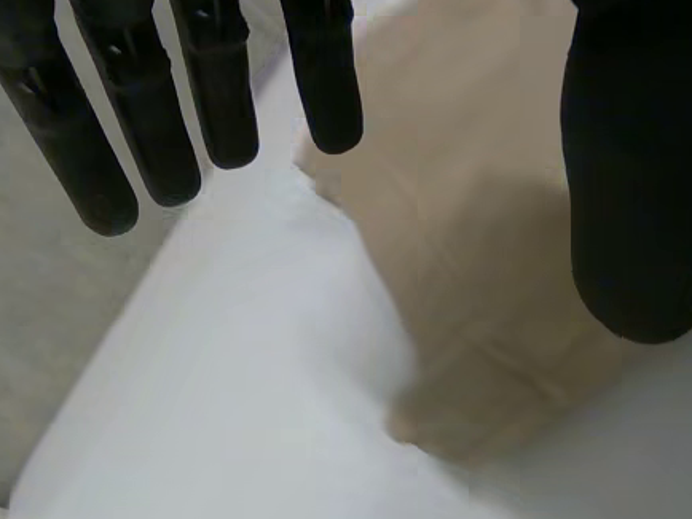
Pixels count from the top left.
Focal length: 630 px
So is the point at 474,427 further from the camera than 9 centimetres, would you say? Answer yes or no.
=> yes
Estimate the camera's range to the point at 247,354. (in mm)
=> 357 millimetres
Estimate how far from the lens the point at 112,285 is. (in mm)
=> 624 millimetres
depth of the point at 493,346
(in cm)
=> 21.4 centimetres
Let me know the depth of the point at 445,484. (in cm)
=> 19.9 centimetres
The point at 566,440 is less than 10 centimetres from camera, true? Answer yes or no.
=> no
